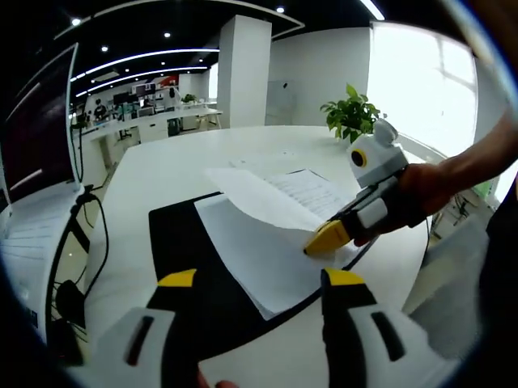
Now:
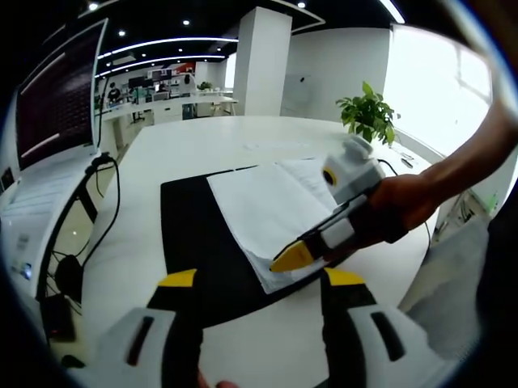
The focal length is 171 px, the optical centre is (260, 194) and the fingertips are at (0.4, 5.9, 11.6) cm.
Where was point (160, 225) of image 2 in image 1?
[151, 254]
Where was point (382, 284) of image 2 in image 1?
[383, 287]
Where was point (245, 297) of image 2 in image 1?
[244, 325]
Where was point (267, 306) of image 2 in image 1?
[267, 332]
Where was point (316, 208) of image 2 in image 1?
[314, 221]
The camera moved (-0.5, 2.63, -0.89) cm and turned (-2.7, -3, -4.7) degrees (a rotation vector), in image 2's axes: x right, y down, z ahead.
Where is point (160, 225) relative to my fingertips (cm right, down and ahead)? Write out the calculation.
Same point in image 1: (151, 254)
Lens distortion: too large to triangulate
Depth ~ 25.2 cm
Right of the camera ~ -17.1 cm
Down from the camera ~ 5.3 cm
Offset = (right, down, depth) - fingertips = (-17.1, 5.3, 25.2) - (0.4, 5.9, 11.6) = (-17.5, -0.6, 13.6) cm
Between the fingers? no
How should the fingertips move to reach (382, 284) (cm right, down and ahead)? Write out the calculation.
Same point in image 1: (383, 287)
Lens distortion: too large to triangulate
Depth ~ 19.0 cm
Right of the camera ~ 19.2 cm
Down from the camera ~ 14.3 cm
Offset = (right, down, depth) - fingertips = (19.2, 14.3, 19.0) - (0.4, 5.9, 11.6) = (18.8, 8.4, 7.4) cm
Between the fingers? no
